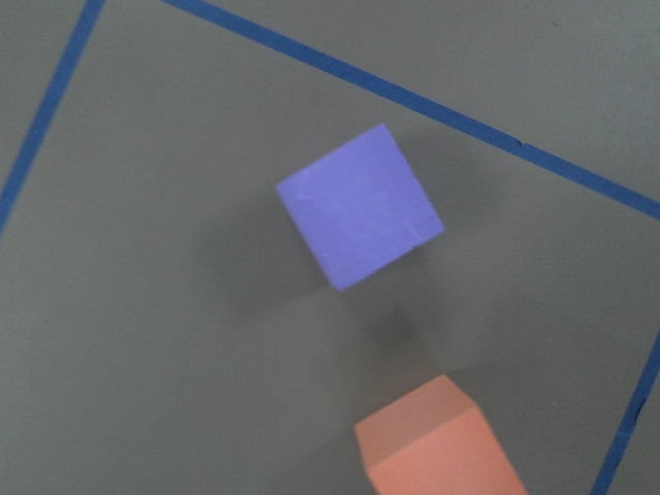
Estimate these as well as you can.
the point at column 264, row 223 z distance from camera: 28.7 centimeters
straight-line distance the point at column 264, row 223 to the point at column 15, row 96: 16.2 centimeters
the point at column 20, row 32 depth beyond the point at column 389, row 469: 4.3 centimeters
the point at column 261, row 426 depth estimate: 28.9 centimeters
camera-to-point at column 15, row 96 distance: 27.7 centimeters
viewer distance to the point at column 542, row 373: 29.8 centimeters
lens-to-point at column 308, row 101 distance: 28.7 centimeters
